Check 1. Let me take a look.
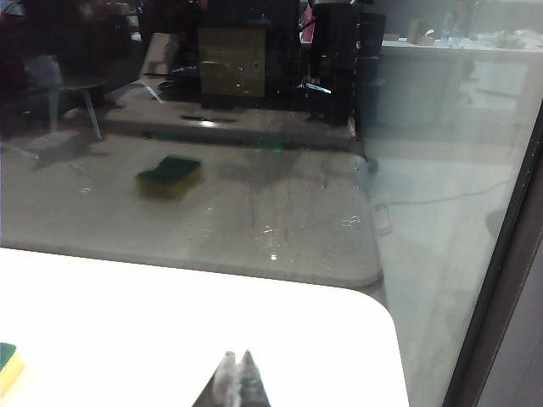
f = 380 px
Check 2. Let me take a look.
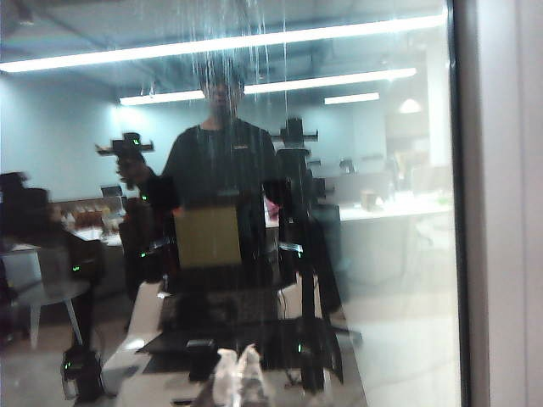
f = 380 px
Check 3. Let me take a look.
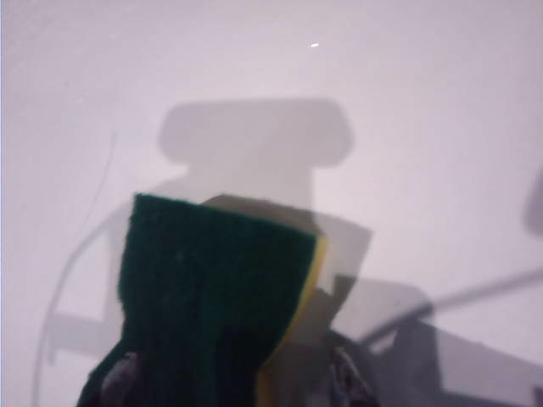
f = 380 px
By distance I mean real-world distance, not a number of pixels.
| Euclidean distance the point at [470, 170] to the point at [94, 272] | 162 mm |
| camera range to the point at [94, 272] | 180 mm |
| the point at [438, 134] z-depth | 131 mm |
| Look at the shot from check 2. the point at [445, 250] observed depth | 433 mm |
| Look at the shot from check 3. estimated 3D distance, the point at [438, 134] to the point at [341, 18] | 63 mm |
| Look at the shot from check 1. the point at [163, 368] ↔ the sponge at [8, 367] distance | 116 mm |
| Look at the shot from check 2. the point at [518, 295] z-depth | 358 mm |
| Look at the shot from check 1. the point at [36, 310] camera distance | 377 mm |
